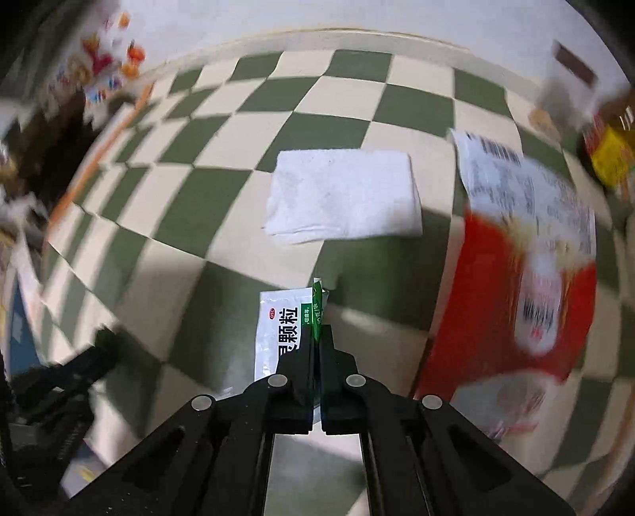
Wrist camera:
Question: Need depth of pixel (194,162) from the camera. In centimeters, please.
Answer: 19.1

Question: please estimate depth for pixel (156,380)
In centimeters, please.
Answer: 13.0

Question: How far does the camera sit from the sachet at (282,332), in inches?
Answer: 4.8

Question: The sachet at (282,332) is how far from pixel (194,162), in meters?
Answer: 0.177

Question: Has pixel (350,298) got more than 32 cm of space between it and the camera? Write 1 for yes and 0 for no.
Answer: 0

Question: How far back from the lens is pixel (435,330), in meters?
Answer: 0.116

